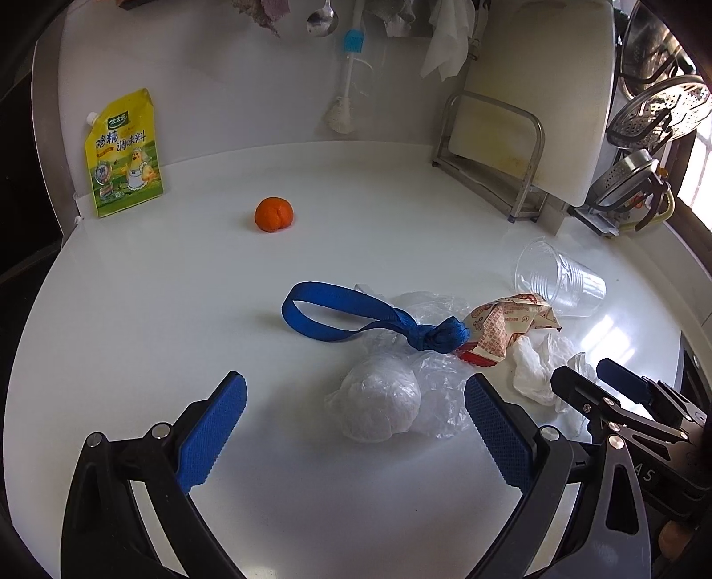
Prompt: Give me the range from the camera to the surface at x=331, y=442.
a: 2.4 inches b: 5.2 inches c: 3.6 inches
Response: b

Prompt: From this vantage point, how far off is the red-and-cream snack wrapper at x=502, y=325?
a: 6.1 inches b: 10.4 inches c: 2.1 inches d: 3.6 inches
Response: a

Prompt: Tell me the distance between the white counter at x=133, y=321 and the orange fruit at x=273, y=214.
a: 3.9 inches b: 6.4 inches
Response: b

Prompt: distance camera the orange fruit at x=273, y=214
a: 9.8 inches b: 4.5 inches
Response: a

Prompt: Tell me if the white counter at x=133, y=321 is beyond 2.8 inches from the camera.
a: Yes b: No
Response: a

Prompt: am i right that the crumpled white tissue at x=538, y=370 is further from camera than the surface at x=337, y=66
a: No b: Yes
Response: a

